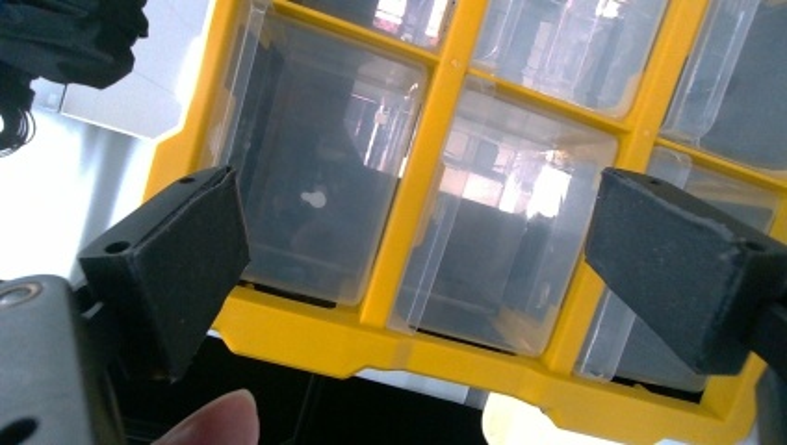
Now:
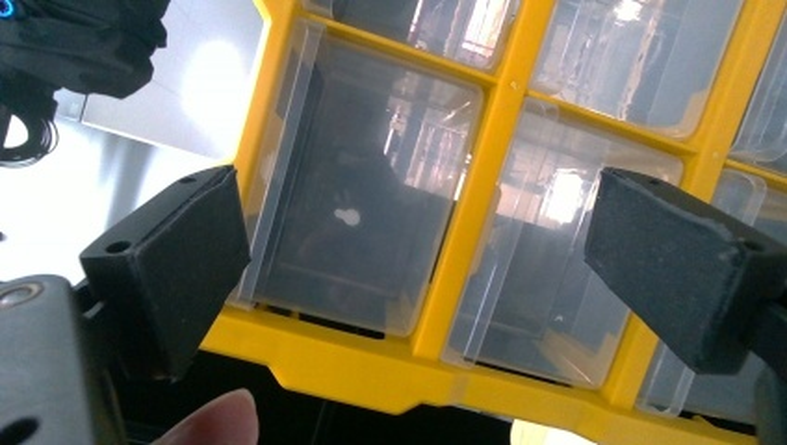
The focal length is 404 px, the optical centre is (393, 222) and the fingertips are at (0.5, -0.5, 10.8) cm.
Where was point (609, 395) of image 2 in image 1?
[549, 362]
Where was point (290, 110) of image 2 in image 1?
[236, 82]
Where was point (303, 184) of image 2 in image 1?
[256, 159]
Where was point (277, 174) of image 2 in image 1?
[226, 146]
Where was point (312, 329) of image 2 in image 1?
[267, 298]
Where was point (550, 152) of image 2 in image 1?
[490, 130]
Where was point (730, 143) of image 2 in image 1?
[660, 122]
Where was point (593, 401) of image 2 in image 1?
[533, 367]
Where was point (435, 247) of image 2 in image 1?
[381, 222]
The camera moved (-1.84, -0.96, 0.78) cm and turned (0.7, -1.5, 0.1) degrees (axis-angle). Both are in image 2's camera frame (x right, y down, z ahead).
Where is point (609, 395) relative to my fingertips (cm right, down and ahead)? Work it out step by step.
Match in image 1: (549, 362)
Lens distortion: small
With the camera's turn undone = (549, 362) rotated by (-0.7, 1.5, -0.1) degrees = (562, 369)
Parallax in x = 562 − 609 = -47 px
Pixels from centre = 562 − 393 = 169 px
Depth = (focal length × move right − pixels from centre × move ahead) ÷ parallax = (404 × (-1.84) − 169 × 0.78) ÷ (-47) = (-743.36 − 131.82) ÷ (-47) = -875.18 ÷ (-47) = 18.6 cm
Right of the camera ≈ 10.1 cm
Down from the camera ≈ 8.1 cm
Offset = (right, down, depth) − fingertips = (10.1, 8.1, 18.6) − (0.5, -0.5, 10.8) = (9.6, 8.6, 7.8) cm
Would the fingertips close on that exact spot? no
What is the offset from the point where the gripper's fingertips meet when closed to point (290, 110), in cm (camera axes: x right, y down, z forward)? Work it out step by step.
Match in image 1: (236, 82)
Lens distortion: small
With the camera's turn undone = (236, 82) rotated by (-0.7, 1.5, -0.1) degrees = (248, 89)
Parallax in x = 248 − 290 = -42 px
Pixels from centre = 248 − 393 = -145 px
Depth = (focal length × move right − pixels from centre × move ahead) ÷ parallax = (404 × (-1.84) − (-145) × 0.78) ÷ (-42) = (-743.36 − (-113.1)) ÷ (-42) = -630.26 ÷ (-42) = 15.0 cm
Right of the camera = (x − centre x) × depth ÷ focal length = (290 − 393) × 15.0 ÷ 404 = -3.8 cm
Down from the camera = (y − centre y) × depth ÷ focal length = (110 − 222) × 15.0 ÷ 404 = -4.2 cm
Offset = (right, down, depth) − fingertips = (-3.8, -4.2, 15.0) − (0.5, -0.5, 10.8) = (-4.3, -3.7, 4.2) cm
Would the fingertips close on that exact spot? no
